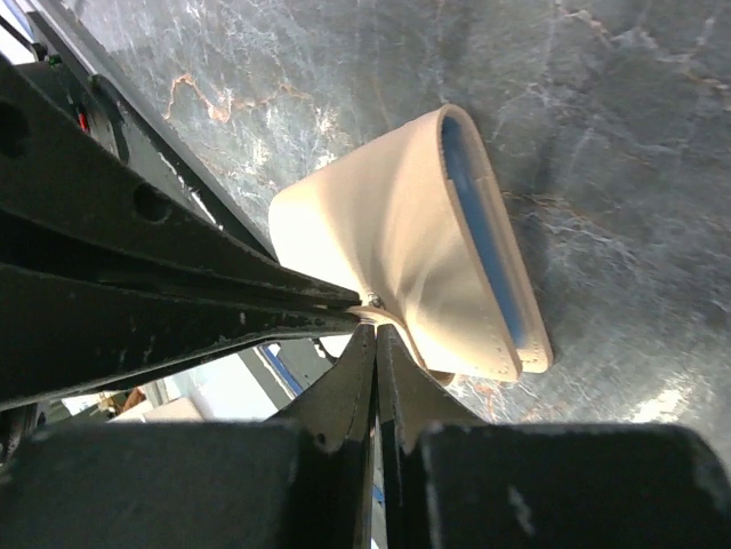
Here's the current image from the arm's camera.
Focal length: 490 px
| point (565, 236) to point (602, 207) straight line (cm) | 1.2 |
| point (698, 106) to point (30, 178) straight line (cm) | 11.2 |
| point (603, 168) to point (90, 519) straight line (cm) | 10.9 |
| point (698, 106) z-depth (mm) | 87 |
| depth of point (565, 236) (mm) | 119 |
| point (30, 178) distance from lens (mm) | 74 |
